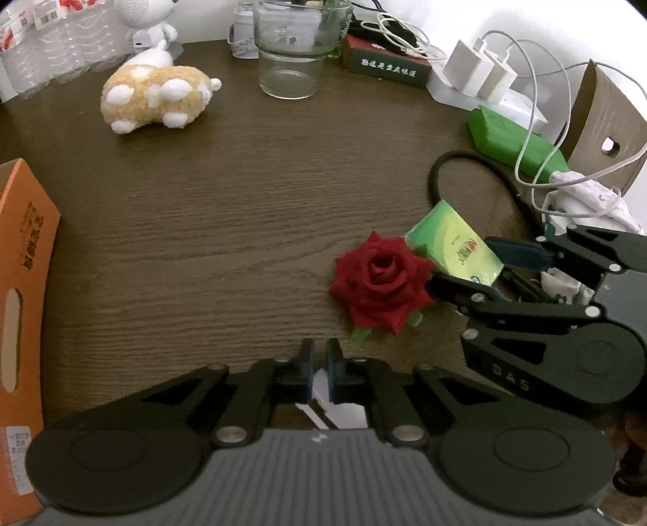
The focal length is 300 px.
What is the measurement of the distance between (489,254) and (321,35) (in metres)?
0.223

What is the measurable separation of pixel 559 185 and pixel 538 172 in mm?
78

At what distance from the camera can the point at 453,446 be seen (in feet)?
0.169

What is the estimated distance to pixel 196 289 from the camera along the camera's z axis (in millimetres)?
181

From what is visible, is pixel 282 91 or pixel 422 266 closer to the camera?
pixel 422 266

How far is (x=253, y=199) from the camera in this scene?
0.701 ft

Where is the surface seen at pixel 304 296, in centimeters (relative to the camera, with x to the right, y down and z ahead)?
(-1.1, 1.5, 19.2)

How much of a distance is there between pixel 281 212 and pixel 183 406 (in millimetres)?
166

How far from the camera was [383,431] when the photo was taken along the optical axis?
6.0 centimetres

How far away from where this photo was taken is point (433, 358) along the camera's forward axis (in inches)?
7.51

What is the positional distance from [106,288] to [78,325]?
0.034 m

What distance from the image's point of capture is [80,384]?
13.9 centimetres

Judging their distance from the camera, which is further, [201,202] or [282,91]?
[282,91]

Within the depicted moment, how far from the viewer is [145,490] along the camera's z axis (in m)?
0.037

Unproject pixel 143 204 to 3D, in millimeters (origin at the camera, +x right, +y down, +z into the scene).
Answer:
(-135, -51, 197)

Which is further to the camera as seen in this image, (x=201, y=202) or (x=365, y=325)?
(x=201, y=202)

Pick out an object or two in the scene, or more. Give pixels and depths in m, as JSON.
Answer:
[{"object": "red fabric rose", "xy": [379, 283], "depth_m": 0.174}, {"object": "yellow plush toy", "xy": [156, 95], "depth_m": 0.190}, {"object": "pack", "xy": [456, 246], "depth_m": 0.191}]

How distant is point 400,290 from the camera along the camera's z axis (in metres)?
0.172
